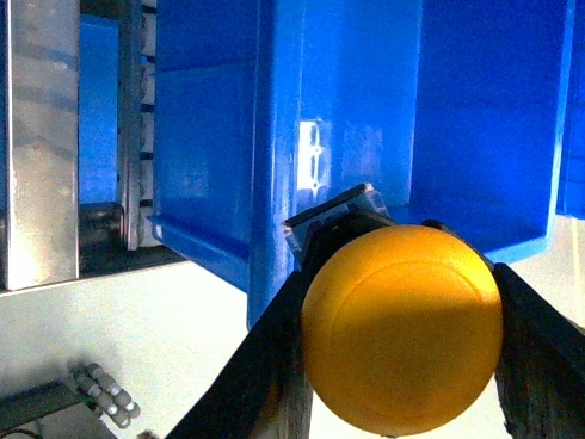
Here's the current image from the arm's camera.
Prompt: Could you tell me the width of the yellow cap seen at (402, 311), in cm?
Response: 3.5 cm

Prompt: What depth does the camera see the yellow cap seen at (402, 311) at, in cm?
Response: 8.1 cm

